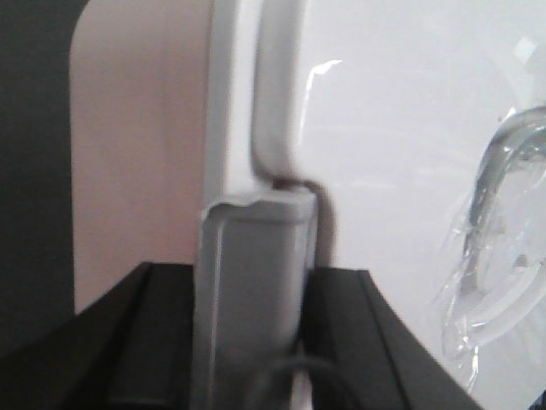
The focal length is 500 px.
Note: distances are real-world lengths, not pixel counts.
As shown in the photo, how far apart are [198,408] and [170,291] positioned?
24 millimetres

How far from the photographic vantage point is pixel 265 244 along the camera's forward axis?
93 millimetres

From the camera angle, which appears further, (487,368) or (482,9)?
(487,368)

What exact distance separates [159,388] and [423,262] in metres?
0.089

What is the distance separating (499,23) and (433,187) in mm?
44

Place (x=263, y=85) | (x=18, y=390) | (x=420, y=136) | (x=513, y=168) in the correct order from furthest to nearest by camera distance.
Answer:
1. (x=513, y=168)
2. (x=420, y=136)
3. (x=263, y=85)
4. (x=18, y=390)

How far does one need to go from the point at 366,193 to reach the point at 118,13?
0.225 feet

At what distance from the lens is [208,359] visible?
98mm

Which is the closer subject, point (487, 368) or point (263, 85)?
point (263, 85)

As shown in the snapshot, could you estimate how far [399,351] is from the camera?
0.269ft

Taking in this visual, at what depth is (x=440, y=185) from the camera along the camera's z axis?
0.134m

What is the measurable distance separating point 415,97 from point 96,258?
0.090 metres

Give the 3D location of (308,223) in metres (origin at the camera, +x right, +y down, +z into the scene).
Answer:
(0.007, 0.004, 0.096)

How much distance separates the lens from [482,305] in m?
0.181

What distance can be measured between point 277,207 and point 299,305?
2.1cm

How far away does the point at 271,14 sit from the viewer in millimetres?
89

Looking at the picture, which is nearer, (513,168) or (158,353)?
(158,353)

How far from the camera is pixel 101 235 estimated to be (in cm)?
12.9

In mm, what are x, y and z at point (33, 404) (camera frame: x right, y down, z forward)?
(-29, 24, 61)

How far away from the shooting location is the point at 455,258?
0.153 metres

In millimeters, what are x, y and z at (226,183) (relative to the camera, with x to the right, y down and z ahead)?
(-9, -4, 96)

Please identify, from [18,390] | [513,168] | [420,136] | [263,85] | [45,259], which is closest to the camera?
[18,390]

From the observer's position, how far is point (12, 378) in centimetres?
6.6
